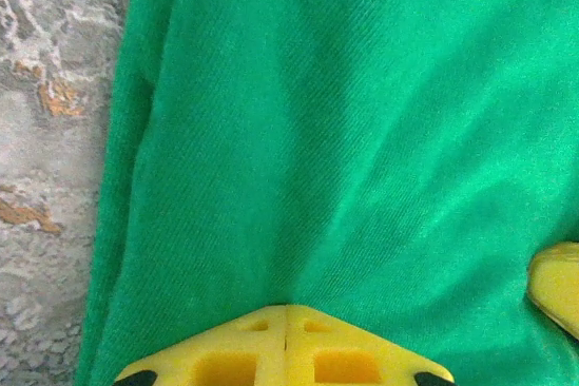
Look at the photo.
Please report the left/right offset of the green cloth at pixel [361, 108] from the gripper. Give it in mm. 16 millimeters right.
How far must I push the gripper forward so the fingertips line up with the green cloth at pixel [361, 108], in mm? 18 millimeters.
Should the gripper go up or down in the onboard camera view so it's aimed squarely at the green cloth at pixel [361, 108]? Up.
